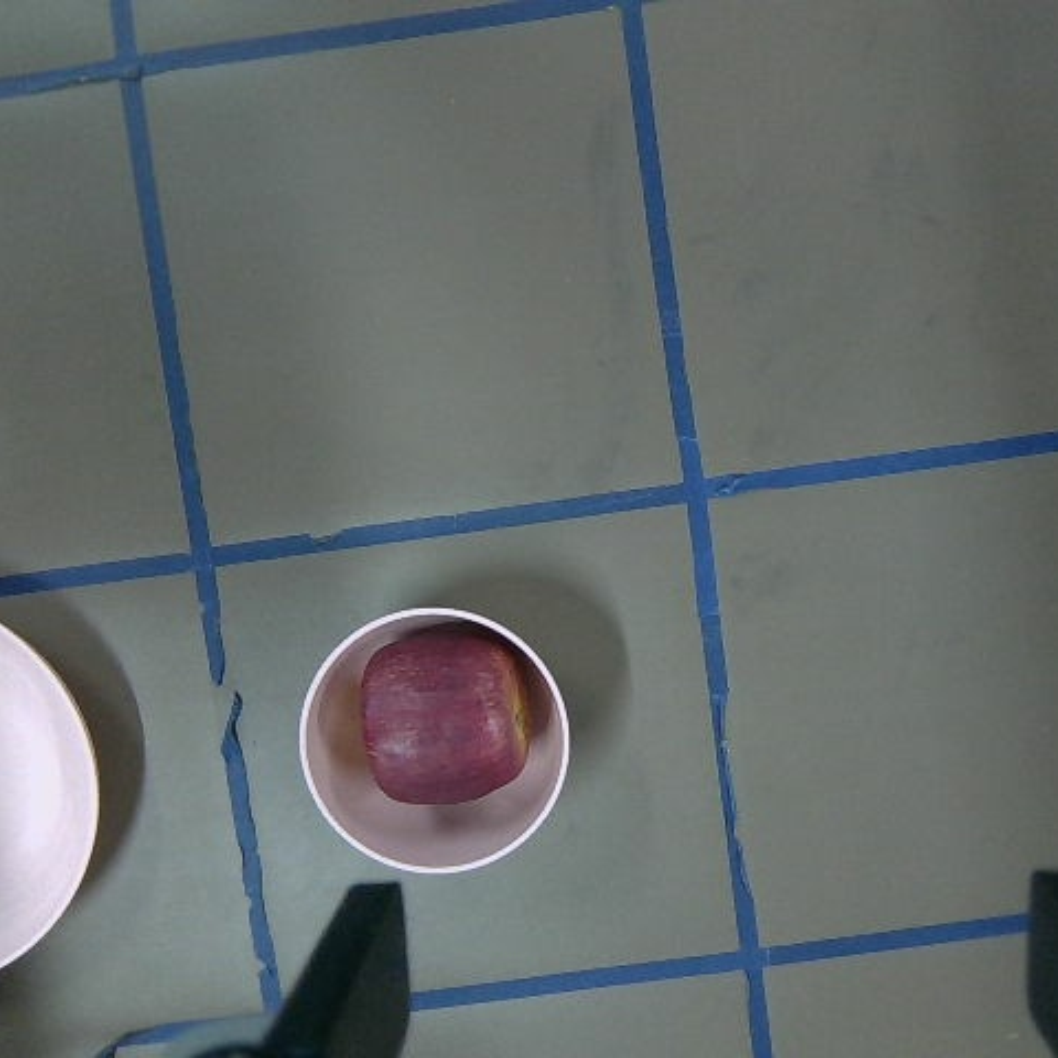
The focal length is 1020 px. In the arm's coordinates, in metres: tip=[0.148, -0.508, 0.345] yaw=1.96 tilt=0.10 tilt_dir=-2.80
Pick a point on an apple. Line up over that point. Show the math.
Apple: at (446, 726)
Spot straight below the gripper: (663, 645)
Offset right in the image ≈ -0.099 m
Offset up in the image ≈ -0.028 m
Image right, in the arm's axes = (cos(yaw), sin(yaw)) = (cos(1.96), sin(1.96)) = (-0.379, 0.925)
Image up, in the arm's axes = (-sin(yaw), cos(yaw)) = (-0.925, -0.379)
Move = offset right × image right + offset up × image up = -0.099 × (-0.379, 0.925) + (-0.028) × (-0.925, -0.379) = (0.063, -0.081) m
Target = tip + move = (0.148, -0.508) + (0.063, -0.081) = (0.211, -0.589) m
Distance to move = √(0.063² + (-0.081)²) = 0.103 m
Lined up before moving (within 0.02 m)? 0.103 ≥ 0.02, so no
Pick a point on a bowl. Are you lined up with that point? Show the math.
Bowl: at (426, 838)
Spot straight below the gripper: (663, 645)
Offset right in the image ≈ -0.116 m
Offset up in the image ≈ -0.088 m
Image right, in the arm's axes = (cos(yaw), sin(yaw)) = (cos(1.96), sin(1.96)) = (-0.379, 0.925)
Image up, in the arm's axes = (-sin(yaw), cos(yaw)) = (-0.925, -0.379)
Move = offset right × image right + offset up × image up = -0.116 × (-0.379, 0.925) + (-0.088) × (-0.925, -0.379) = (0.125, -0.074) m
Target = tip + move = (0.148, -0.508) + (0.125, -0.074) = (0.273, -0.582) m
Distance to move = √(0.125² + (-0.074)²) = 0.145 m
Lined up (within 0.02 m)? 0.145 ≥ 0.02, so no
